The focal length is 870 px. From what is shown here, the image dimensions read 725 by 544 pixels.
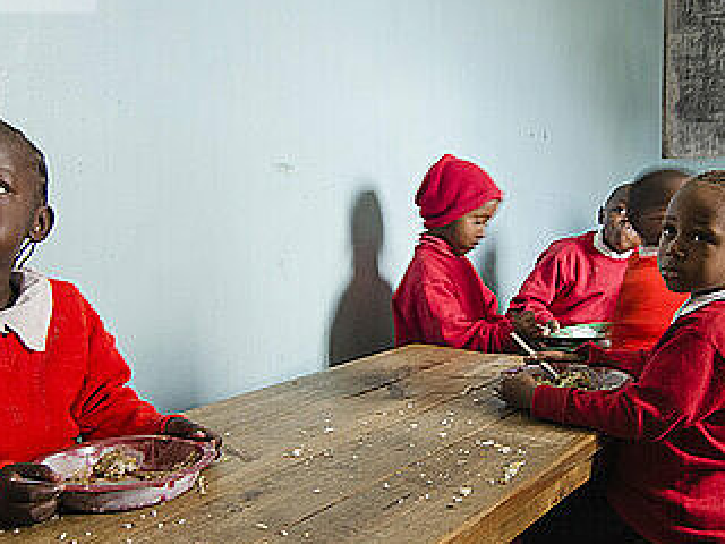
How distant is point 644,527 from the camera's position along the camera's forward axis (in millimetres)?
1935

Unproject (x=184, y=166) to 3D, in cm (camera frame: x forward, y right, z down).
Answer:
(255, -50, -30)

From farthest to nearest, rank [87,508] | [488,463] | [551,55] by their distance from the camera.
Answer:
[551,55]
[488,463]
[87,508]

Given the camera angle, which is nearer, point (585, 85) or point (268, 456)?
point (268, 456)

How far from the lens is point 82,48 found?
7.32ft

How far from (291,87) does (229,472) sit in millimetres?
1667

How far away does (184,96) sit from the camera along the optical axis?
2532 millimetres

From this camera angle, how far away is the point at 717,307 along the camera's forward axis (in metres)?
1.78

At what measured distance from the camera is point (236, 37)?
8.84 feet

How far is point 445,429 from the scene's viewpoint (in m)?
1.84

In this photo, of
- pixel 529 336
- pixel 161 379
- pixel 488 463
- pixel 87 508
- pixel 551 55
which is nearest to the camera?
pixel 87 508

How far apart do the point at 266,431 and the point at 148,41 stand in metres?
1.17

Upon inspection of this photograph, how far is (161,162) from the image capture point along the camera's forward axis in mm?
2474

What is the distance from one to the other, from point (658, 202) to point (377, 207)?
107cm

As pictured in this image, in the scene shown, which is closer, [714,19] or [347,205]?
[347,205]

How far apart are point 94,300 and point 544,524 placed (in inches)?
52.6

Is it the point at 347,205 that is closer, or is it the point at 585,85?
the point at 347,205

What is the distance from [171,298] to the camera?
8.35 ft

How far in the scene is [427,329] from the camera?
3122 mm

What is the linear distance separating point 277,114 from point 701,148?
3.97 metres

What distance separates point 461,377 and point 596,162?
10.8 ft

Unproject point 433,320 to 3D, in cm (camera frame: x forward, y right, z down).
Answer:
(308, 26, 17)

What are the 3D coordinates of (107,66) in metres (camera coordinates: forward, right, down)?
(2.30, -0.65, -0.52)
